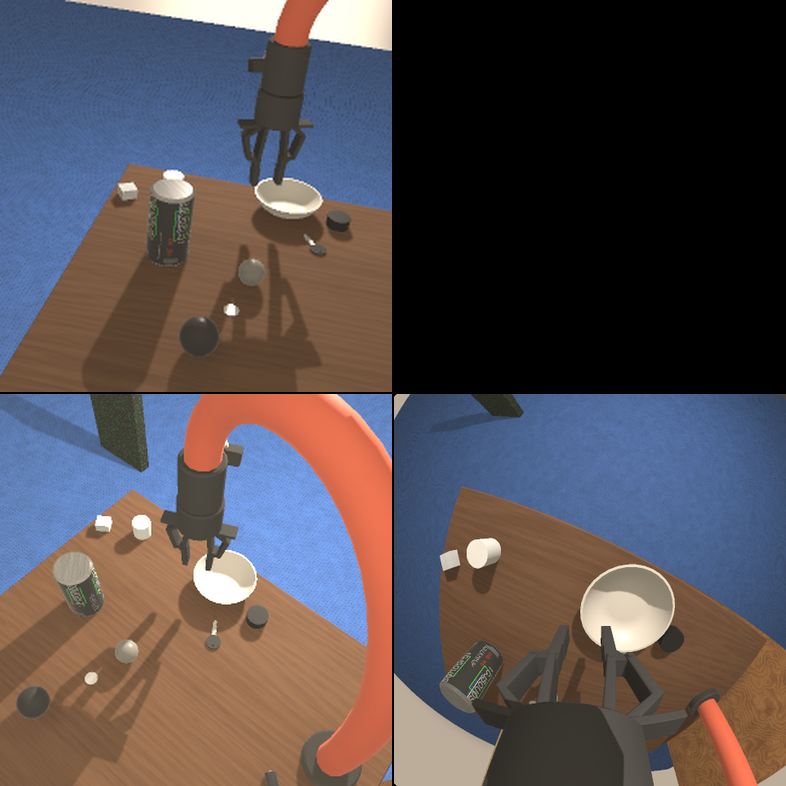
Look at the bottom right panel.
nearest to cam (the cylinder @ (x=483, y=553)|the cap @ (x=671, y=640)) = cylinder
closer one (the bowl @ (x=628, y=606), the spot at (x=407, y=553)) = bowl @ (x=628, y=606)
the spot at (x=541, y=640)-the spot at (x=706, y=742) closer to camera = spot at (x=541, y=640)
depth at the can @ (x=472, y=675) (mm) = 191
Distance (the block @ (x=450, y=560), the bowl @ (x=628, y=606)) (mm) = 281
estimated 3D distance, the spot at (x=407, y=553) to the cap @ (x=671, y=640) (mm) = 2409
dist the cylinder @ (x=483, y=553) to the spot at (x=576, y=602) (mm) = 142
